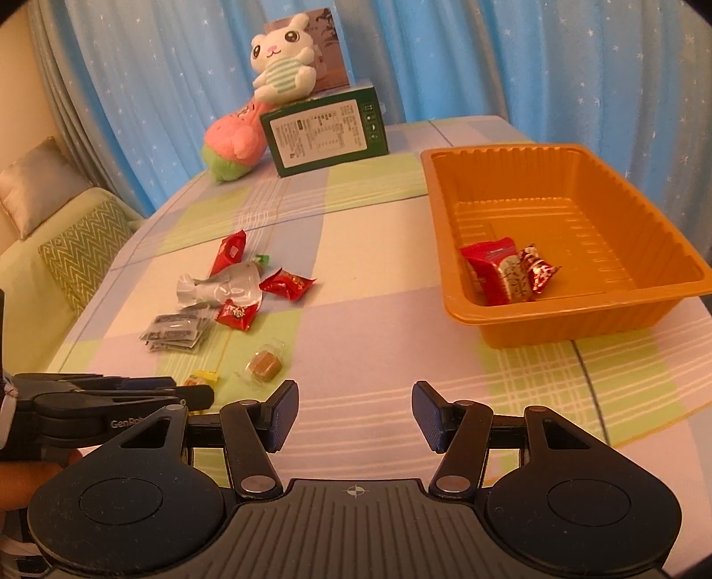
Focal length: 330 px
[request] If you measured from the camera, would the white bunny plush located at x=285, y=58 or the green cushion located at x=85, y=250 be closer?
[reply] The white bunny plush, by the look of it.
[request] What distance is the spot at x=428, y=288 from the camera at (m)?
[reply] The spot at x=428, y=288 sits about 0.290 m away.
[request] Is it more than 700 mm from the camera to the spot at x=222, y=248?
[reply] no
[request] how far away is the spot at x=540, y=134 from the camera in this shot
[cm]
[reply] 71.1 cm.
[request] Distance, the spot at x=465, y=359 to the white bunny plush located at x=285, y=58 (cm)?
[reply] That's roughly 56.4 cm.
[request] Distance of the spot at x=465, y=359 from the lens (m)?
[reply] Its depth is about 0.229 m.
